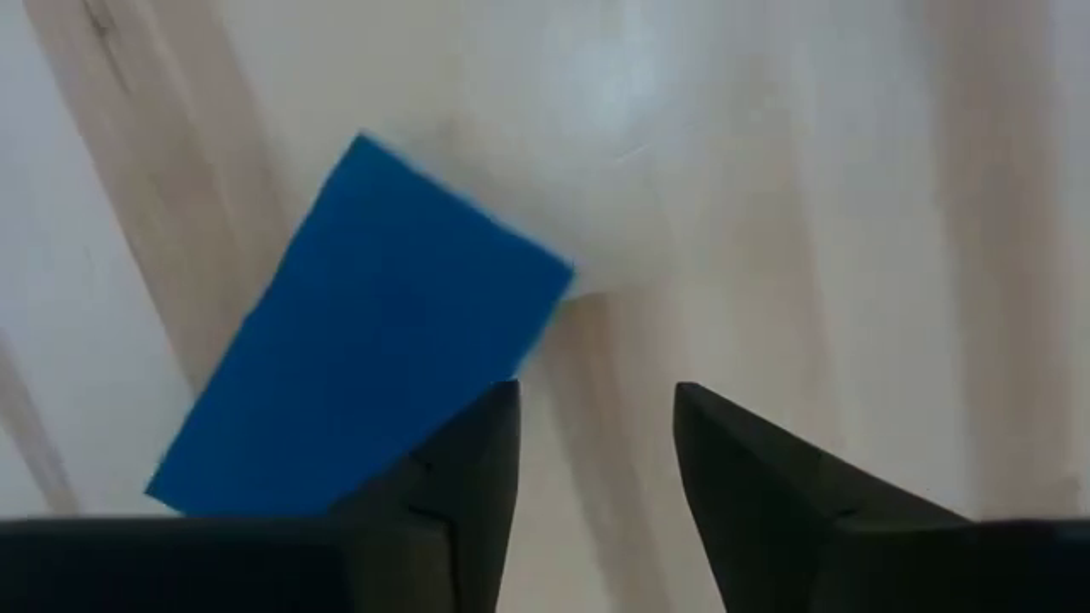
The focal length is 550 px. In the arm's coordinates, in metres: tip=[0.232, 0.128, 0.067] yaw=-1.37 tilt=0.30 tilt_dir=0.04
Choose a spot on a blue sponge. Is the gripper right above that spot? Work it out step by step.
Blue sponge: pixel (399, 317)
Going straight down, the gripper lands at: (575, 362)
Error right in the image ≈ -0.045 m
Error up in the image ≈ 0.015 m
Image right, in the arm's axes = (cos(yaw), sin(yaw)) = (cos(-1.37), sin(-1.37)) = (0.199, -0.980)
Image up, in the arm's axes = (-sin(yaw), cos(yaw)) = (0.980, 0.199)
Move = error right × image right + error up × image up = -0.045 × (0.199, -0.980) + 0.015 × (0.980, 0.199) = (0.006, 0.047) m
Target = tip + move = (0.232, 0.128) + (0.006, 0.047) = (0.238, 0.175) m
Distance to move = √(0.006² + 0.047²) = 0.047 m
Lined up (within 0.02 m)? 0.047 ≥ 0.02, so no
